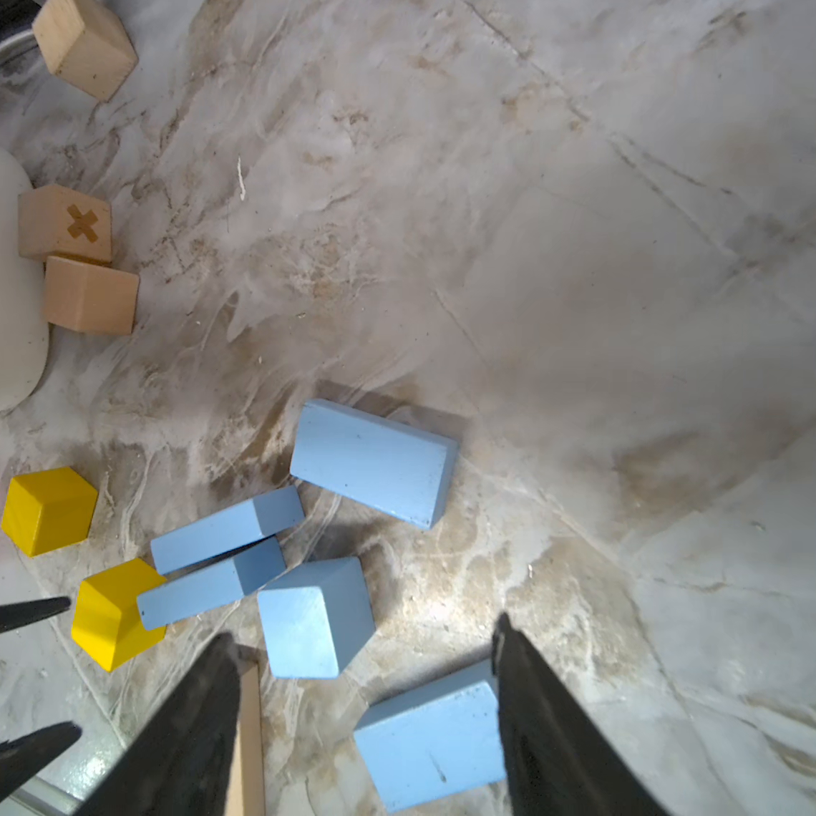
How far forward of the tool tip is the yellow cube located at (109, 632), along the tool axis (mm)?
about 83 mm
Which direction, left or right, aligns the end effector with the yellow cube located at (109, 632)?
left
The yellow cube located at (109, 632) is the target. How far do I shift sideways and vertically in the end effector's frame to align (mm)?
117 mm left, 102 mm down
